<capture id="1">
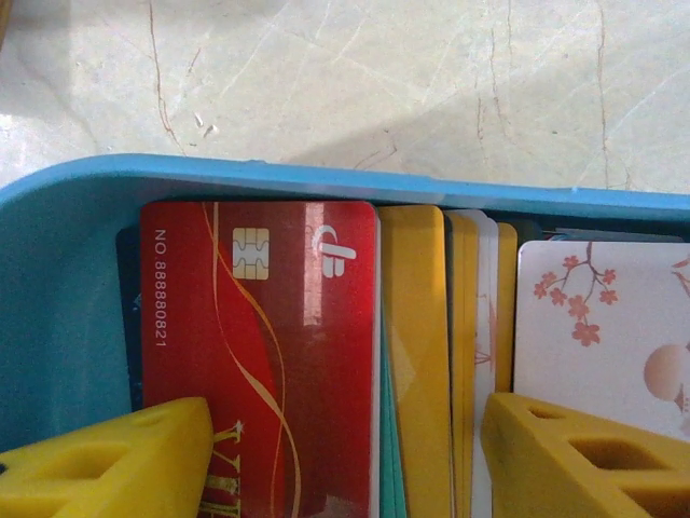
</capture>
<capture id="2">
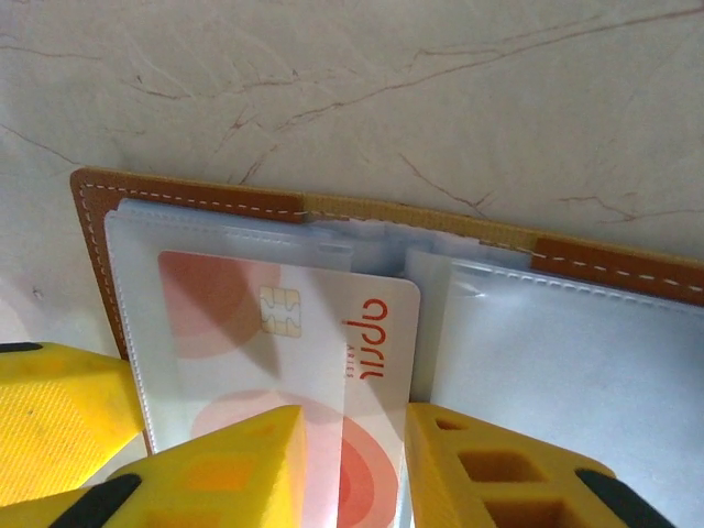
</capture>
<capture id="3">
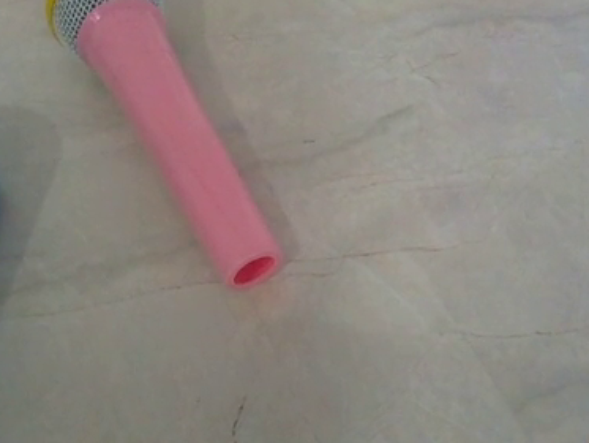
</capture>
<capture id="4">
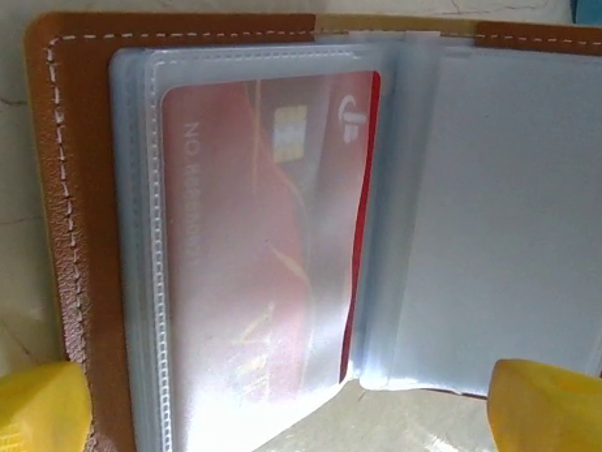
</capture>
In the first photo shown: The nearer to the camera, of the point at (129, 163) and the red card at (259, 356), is the point at (129, 163).
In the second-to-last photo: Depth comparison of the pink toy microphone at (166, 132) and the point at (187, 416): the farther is the pink toy microphone at (166, 132).
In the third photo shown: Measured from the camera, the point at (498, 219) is 226 mm away.
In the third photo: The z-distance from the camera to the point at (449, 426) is 184 mm.
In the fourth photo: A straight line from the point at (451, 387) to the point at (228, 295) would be 78 mm long.
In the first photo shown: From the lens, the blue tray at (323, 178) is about 69 mm away.
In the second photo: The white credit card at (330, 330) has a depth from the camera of 87 mm.
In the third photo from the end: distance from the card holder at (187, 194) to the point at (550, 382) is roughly 82 mm
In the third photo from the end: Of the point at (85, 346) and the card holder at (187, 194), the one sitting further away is the point at (85, 346).
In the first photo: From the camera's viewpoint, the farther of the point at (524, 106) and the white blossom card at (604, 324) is the point at (524, 106).
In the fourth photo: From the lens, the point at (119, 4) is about 83 mm away.
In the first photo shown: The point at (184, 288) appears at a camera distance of 87 mm.
